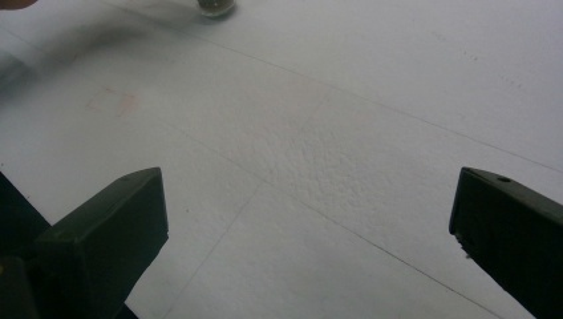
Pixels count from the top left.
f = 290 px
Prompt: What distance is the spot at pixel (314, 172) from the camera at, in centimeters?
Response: 19.5 centimeters

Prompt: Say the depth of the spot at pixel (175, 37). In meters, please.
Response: 0.291 meters

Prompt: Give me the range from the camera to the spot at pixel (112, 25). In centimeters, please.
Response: 32.0 centimeters

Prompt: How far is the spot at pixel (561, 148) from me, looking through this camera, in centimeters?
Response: 17.6 centimeters

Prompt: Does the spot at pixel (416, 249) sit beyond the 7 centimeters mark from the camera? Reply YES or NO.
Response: YES

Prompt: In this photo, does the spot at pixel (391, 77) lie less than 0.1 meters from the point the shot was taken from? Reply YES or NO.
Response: NO

